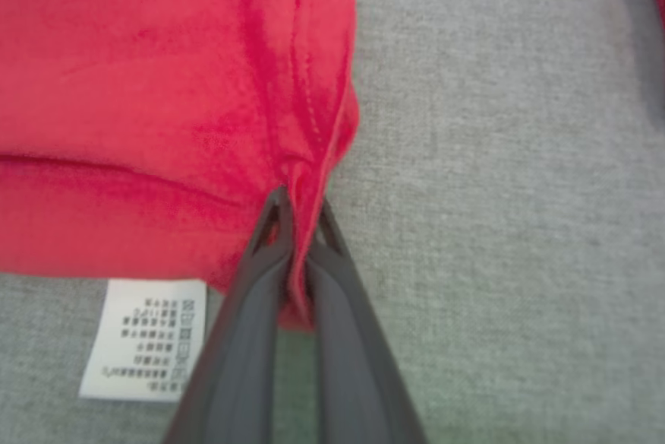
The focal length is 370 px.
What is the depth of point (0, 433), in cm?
8.3
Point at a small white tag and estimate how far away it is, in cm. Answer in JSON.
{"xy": [146, 336], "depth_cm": 8.9}
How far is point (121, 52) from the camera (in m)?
0.109
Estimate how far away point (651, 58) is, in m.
0.118
